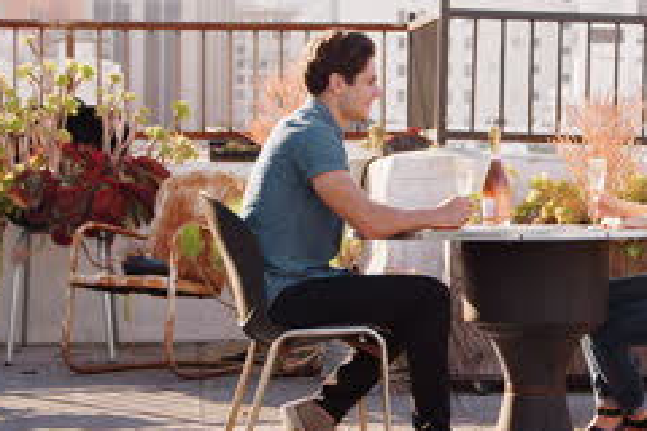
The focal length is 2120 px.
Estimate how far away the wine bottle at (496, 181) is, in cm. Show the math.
Edge pixels: (496, 124), (496, 224)
Actual size ≈ 29.6 cm
Size in pixels = 224 - 124 = 100 px
Distance from the camera = focal length · actual size / size in pixels = 2120 · 29.6 / 100 = 627.5 cm
